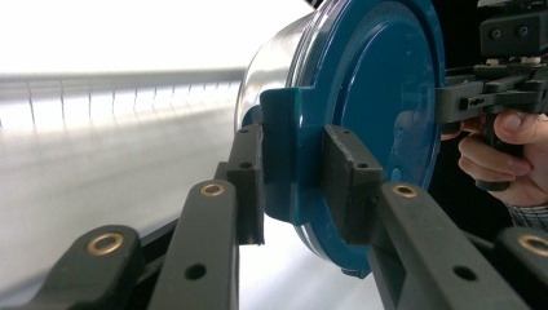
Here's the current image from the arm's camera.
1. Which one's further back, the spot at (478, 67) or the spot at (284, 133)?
the spot at (478, 67)
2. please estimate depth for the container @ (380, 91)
approx. 14.6cm
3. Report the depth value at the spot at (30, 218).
approx. 23.3cm
